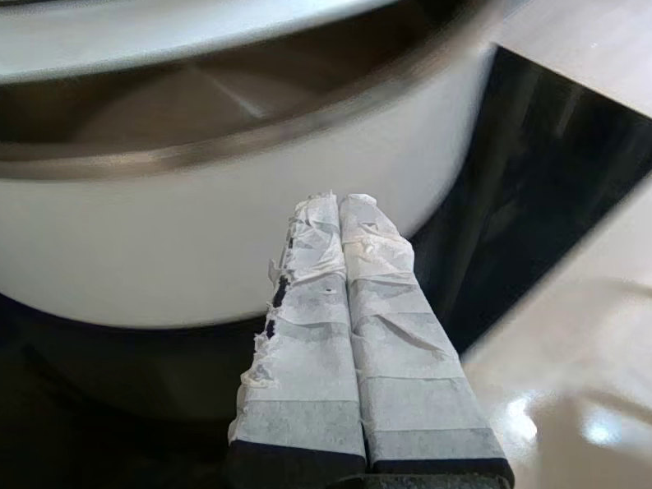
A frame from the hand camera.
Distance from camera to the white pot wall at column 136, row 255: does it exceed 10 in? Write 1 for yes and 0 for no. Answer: 0
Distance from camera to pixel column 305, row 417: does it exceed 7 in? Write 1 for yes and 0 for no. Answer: 0
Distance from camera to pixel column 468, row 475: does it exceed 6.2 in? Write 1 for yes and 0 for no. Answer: 0
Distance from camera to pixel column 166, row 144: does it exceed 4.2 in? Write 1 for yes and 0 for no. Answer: 1
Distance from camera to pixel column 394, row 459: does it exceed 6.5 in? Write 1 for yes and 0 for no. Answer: 0
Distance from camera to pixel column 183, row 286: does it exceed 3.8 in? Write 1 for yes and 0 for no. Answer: 1
